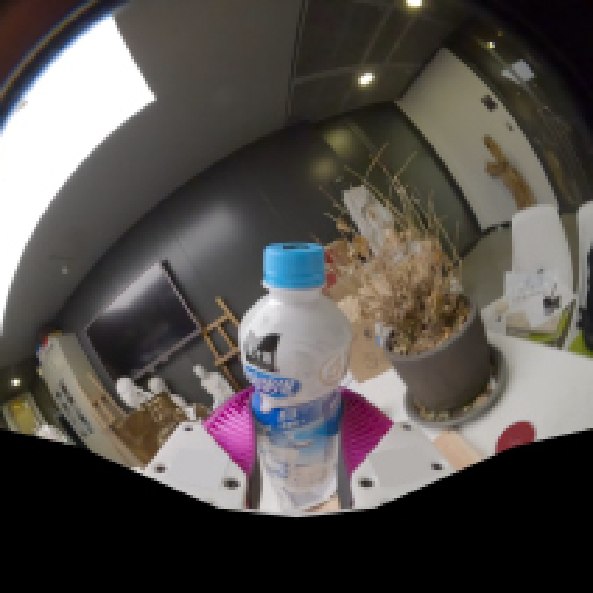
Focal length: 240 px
The distance between the lens and pixel (381, 118) is 9.2 feet.
From the viewpoint of this photo, pixel (99, 258) is 7.4 feet away.
The range from the camera to pixel (99, 351) is 7.4 feet.
From pixel (381, 118) to pixel (443, 186) it is 4.6 feet.
The distance between the lens and pixel (205, 233) is 7.9 feet.
Along the camera's viewing axis, pixel (443, 186) is 9.6 feet out.
Pixel (423, 202) sits 9.4 feet from the camera.
